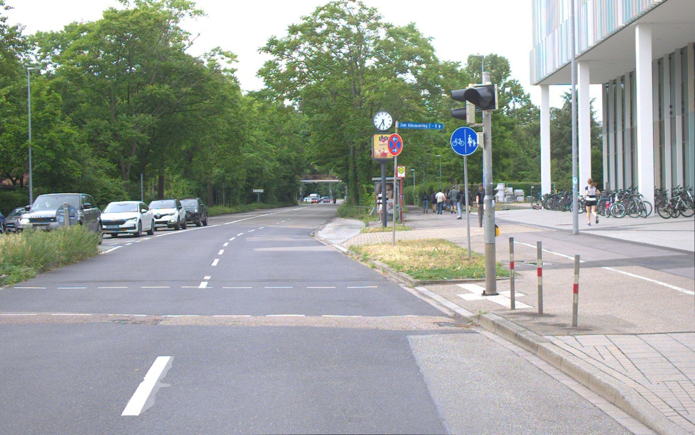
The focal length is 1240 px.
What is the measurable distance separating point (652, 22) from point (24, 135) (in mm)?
34320

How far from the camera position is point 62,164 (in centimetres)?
6719

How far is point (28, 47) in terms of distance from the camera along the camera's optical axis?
7809 centimetres

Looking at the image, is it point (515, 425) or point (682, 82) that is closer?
point (515, 425)

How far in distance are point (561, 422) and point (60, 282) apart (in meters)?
15.3

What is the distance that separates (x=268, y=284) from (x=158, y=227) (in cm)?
3086

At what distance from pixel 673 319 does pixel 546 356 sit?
279 centimetres

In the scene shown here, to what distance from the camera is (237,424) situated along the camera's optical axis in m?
8.65

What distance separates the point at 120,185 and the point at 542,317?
64.6m

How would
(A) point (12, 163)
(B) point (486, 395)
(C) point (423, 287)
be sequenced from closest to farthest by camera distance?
1. (B) point (486, 395)
2. (C) point (423, 287)
3. (A) point (12, 163)

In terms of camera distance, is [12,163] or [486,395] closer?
[486,395]

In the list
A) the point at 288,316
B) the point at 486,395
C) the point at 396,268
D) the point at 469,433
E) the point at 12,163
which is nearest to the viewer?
the point at 469,433

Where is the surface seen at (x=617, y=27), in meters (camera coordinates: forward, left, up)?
(55.06, -12.10, 8.17)

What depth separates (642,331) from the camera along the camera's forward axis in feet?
42.4

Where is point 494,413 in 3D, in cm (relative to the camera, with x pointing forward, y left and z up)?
(887, -107, -142)

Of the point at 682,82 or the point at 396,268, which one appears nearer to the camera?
the point at 396,268

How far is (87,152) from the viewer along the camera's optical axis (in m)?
69.8

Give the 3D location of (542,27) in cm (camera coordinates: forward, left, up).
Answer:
(7974, -1268, 1184)

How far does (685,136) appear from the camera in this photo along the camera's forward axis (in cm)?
6352

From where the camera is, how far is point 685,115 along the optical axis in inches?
2502

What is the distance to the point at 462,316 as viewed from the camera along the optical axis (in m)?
16.3

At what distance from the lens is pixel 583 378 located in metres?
10.4

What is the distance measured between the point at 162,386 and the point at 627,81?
68.6 meters
